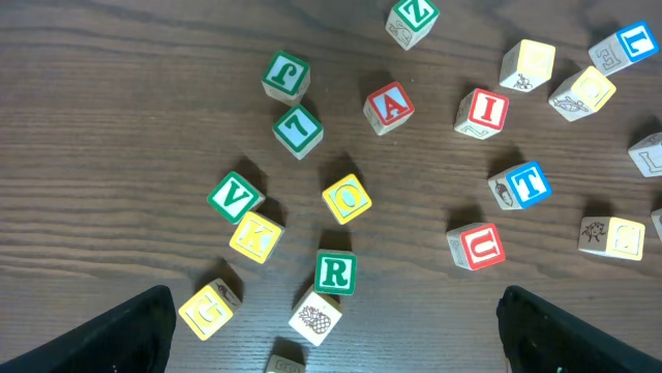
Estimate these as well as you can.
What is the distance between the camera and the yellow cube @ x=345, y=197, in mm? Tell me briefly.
Roughly 259 mm from the viewpoint.
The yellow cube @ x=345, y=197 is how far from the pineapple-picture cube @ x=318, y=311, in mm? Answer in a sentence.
My estimate is 87 mm.
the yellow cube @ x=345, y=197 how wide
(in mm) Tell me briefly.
Close to 30 mm.
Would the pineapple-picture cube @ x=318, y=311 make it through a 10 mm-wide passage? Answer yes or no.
No.
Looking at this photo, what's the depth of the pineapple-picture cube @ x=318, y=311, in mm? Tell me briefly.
249 mm or so.
